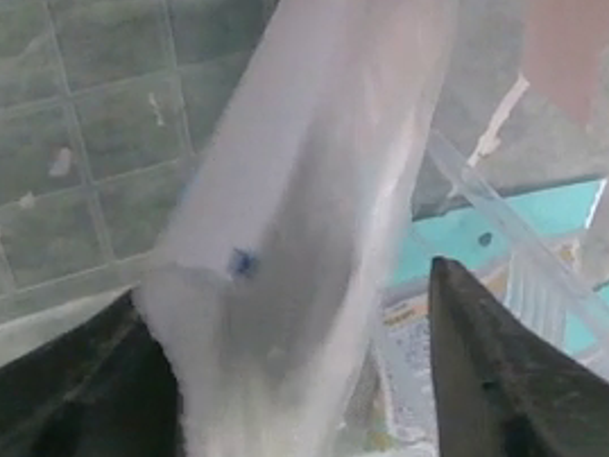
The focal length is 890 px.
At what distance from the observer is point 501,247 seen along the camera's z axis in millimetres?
253

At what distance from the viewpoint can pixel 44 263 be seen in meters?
0.201

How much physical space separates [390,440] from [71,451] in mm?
208

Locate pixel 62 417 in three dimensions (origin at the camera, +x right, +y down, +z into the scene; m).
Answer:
(-0.024, 0.019, 0.091)

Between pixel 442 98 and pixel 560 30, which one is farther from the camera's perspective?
pixel 442 98

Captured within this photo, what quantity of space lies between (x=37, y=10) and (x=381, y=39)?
65 millimetres

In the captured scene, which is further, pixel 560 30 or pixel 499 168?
pixel 499 168

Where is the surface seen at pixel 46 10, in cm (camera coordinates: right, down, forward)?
(-4.8, -4.1, 16.6)

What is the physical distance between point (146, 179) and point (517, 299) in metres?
0.128

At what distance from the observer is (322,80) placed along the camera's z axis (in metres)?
0.144

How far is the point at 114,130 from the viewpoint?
0.186 m

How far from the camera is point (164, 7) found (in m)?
0.174

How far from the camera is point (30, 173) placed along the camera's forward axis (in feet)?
0.608

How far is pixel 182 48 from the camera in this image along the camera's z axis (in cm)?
18.1

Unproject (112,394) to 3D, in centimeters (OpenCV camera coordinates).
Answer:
(-2.3, 1.9, 10.8)

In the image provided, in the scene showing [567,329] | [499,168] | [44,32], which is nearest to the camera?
[44,32]

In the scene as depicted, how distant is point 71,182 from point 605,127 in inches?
5.64

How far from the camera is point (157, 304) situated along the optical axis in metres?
0.126

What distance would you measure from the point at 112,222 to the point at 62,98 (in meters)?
0.034

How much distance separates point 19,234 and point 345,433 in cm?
12.9

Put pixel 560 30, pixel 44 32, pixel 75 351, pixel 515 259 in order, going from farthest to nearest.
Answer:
1. pixel 515 259
2. pixel 44 32
3. pixel 560 30
4. pixel 75 351

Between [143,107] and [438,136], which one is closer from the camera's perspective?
[143,107]

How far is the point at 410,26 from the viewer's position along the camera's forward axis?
15.4 centimetres
